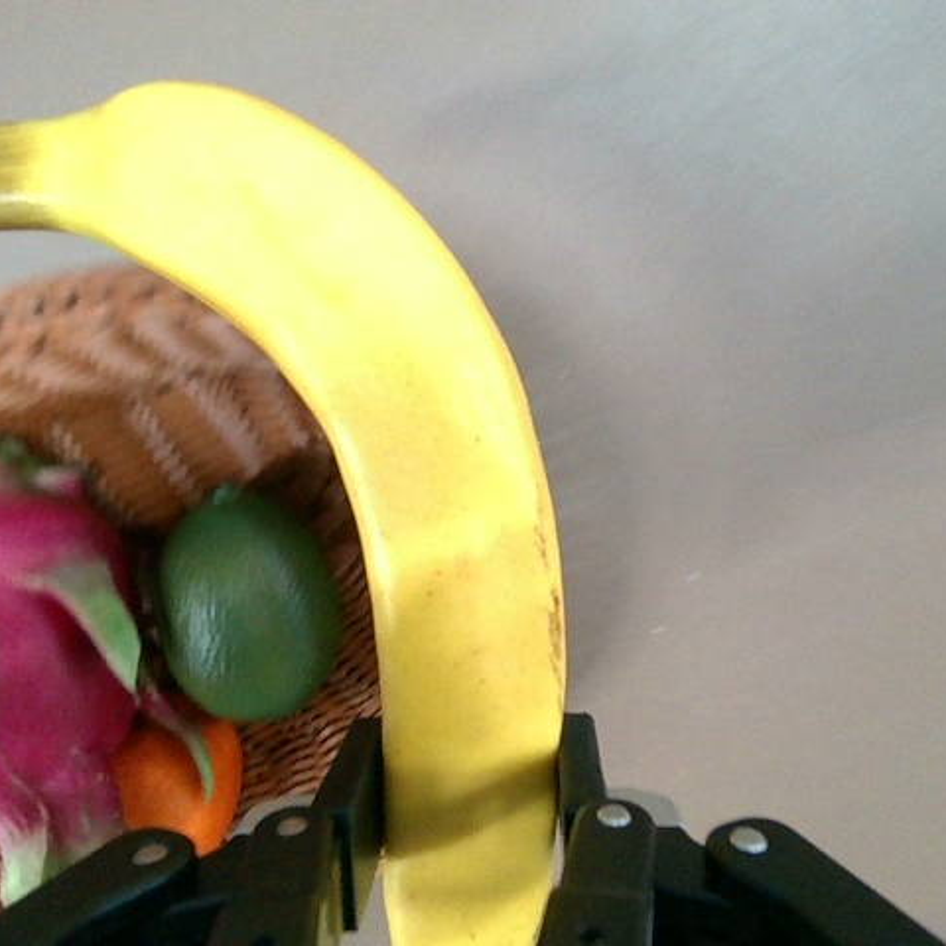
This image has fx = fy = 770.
Check whether the green fruit measures more than 0.1 metres from side to side. Return a boolean.
false
Judging from the image, how far is the banana near (211, 186) from the green fruit near (247, 590)?
Approximately 0.159 metres.
Need depth of the wicker basket from the camera.
Somewhere near 0.255 metres.
